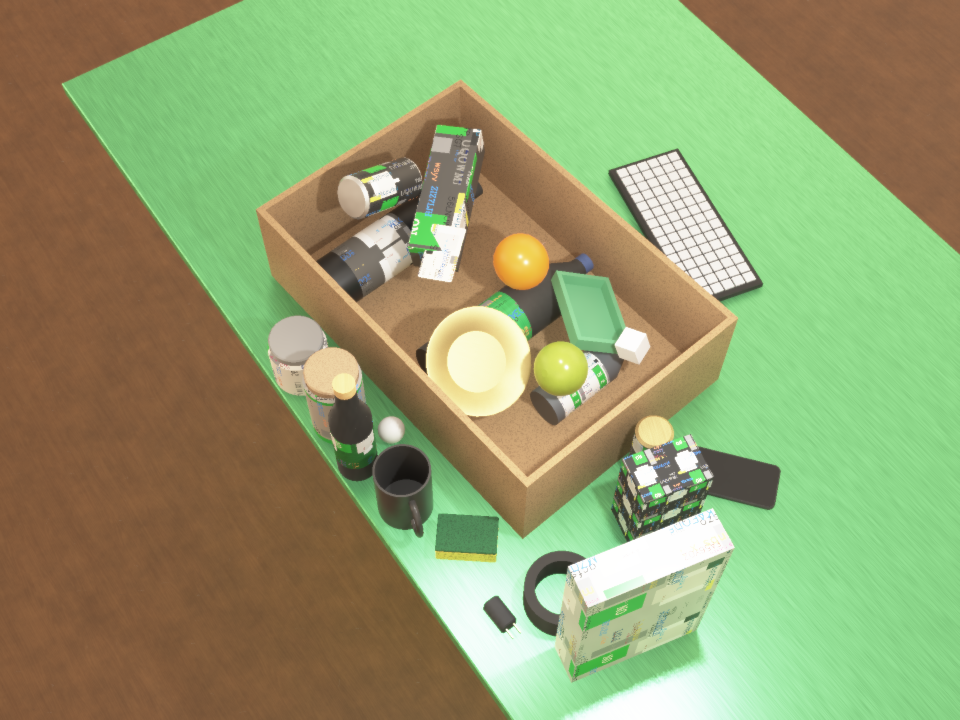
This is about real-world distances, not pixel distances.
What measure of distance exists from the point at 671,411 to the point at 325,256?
1.887 ft

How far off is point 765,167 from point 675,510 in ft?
2.352

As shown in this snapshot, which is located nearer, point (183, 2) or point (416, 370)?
point (416, 370)

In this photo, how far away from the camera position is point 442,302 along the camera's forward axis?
195.4 centimetres

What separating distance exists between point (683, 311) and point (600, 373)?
0.153 meters

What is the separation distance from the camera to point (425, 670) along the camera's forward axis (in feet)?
8.420

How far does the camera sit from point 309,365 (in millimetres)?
1721

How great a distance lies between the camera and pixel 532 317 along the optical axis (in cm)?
185.5

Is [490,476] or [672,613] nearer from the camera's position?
[672,613]

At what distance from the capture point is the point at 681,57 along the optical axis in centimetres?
223.4

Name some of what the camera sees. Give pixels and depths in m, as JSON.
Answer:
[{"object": "block", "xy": [632, 345], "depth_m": 1.760}, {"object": "ball", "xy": [391, 429], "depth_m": 1.797}]

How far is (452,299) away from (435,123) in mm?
288

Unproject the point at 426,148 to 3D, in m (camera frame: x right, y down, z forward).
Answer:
(-0.087, -0.345, 2.022)

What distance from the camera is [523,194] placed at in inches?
79.24

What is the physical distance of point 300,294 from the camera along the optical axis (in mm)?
1915

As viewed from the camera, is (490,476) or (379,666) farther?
(379,666)

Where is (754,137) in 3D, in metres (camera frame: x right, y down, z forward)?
(0.473, -0.383, 2.137)

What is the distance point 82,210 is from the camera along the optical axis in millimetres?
3185
